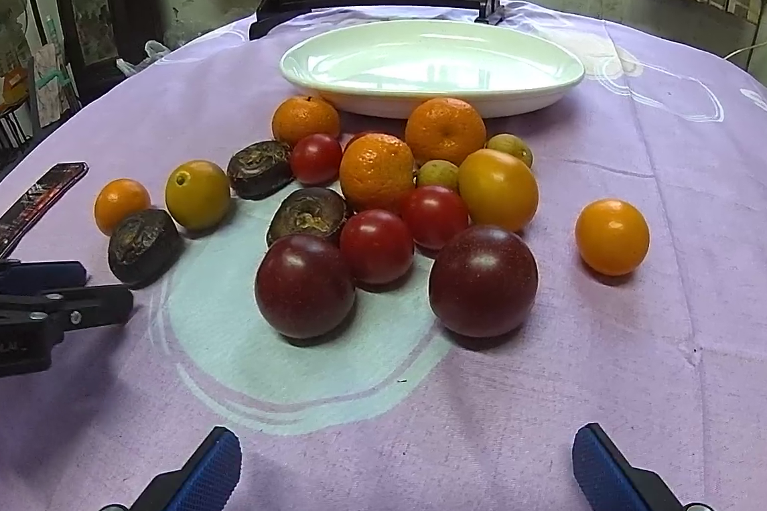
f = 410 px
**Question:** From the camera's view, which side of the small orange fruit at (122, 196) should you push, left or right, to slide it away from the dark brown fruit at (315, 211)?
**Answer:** right

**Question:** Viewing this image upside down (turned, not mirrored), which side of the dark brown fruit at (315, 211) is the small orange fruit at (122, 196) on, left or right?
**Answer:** right

